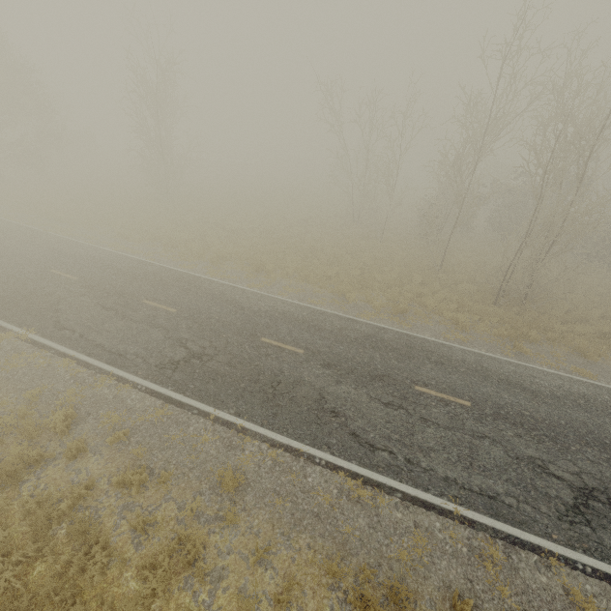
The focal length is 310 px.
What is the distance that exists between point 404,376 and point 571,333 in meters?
10.8

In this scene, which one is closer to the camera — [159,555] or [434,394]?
[159,555]

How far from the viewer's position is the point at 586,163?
13.6 meters

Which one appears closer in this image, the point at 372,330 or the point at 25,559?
the point at 25,559

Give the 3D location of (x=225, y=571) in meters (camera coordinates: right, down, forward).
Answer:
(-1.54, 5.15, 5.97)

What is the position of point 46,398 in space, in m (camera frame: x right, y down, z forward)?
(-7.55, 2.72, 9.03)

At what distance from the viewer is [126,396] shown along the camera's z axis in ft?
30.6

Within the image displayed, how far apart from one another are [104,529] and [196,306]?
8.60 metres

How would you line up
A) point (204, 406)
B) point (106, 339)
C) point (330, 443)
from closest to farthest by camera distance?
point (330, 443) → point (204, 406) → point (106, 339)

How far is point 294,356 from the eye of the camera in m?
11.3

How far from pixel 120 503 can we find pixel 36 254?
52.4 feet

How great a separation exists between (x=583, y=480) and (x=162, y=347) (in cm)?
1315

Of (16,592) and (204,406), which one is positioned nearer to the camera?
(16,592)

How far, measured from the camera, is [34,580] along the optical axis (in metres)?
5.26

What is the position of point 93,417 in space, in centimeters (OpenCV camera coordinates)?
(-594, 312, 865)

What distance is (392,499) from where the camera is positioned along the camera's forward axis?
290 inches

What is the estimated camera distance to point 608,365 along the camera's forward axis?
13.2 meters

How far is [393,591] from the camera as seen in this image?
5774 millimetres

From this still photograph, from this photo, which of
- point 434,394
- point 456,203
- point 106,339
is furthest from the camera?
point 456,203

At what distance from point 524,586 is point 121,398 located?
10784mm

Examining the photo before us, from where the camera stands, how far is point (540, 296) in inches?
730

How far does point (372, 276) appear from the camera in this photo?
18207mm
